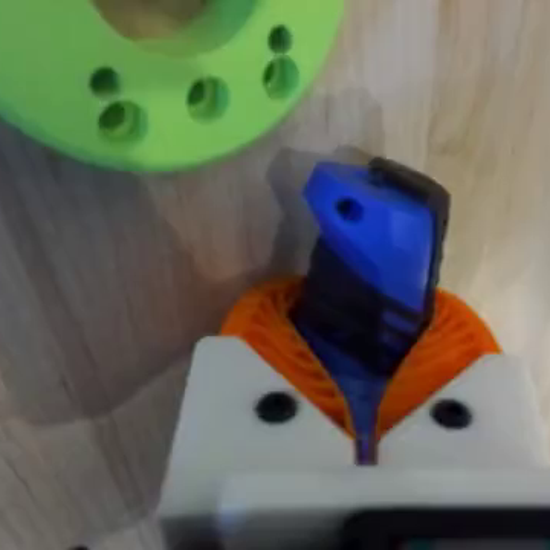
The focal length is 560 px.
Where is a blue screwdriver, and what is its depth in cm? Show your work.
Position in the image: (372, 268)
Edges: (295, 300), (430, 319)
Span in pixels = √((430 − 295)² + (319 − 300)²) = 136 px
True span ≈ 4.4 cm
Distance from the camera = focal length × true span / span in pixels = 560 × 4.4 / 136 = 18.1 cm
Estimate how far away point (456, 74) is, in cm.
20.5
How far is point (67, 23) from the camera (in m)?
0.101
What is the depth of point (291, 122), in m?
0.167
